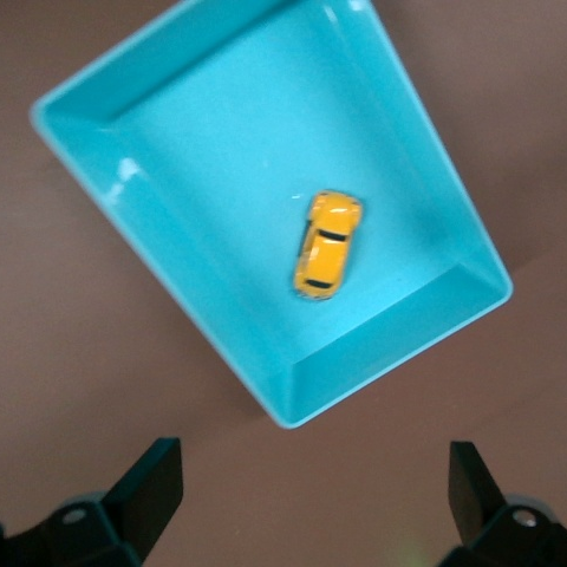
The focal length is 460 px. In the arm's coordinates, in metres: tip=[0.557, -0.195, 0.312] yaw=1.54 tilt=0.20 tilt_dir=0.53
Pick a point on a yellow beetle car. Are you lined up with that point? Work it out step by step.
Yellow beetle car: pixel (336, 213)
Going straight down, the gripper lands at: (304, 263)
Gap right in the picture ≈ 0.033 m
Gap up in the picture ≈ 0.047 m
Picture right, in the arm's axes = (cos(yaw), sin(yaw)) = (cos(1.54), sin(1.54)) = (0.031, 1.000)
Picture up, in the arm's axes = (-sin(yaw), cos(yaw)) = (-1.000, 0.031)
Move = gap right × picture right + gap up × picture up = 0.033 × (0.031, 1.000) + 0.047 × (-1.000, 0.031) = (-0.046, 0.034) m
Goal = tip + move = (0.557, -0.195) + (-0.046, 0.034) = (0.511, -0.161) m
Length of the move = √((-0.046)² + 0.034²) = 0.057 m
Lined up (within 0.02 m)? 0.057 ≥ 0.02, so no
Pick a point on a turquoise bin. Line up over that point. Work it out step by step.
Turquoise bin: pixel (203, 130)
Going straight down, the gripper lands at: (304, 263)
Gap right in the picture ≈ -0.088 m
Gap up in the picture ≈ 0.123 m
Picture right, in the arm's axes = (cos(yaw), sin(yaw)) = (cos(1.54), sin(1.54)) = (0.031, 1.000)
Picture up, in the arm's axes = (-sin(yaw), cos(yaw)) = (-1.000, 0.031)
Move = gap right × picture right + gap up × picture up = -0.088 × (0.031, 1.000) + 0.123 × (-1.000, 0.031) = (-0.126, -0.084) m
Goal = tip + move = (0.557, -0.195) + (-0.126, -0.084) = (0.431, -0.279) m
Length of the move = √((-0.126)² + (-0.084)²) = 0.151 m
Lined up before moving (within 0.02 m)? 0.151 ≥ 0.02, so no
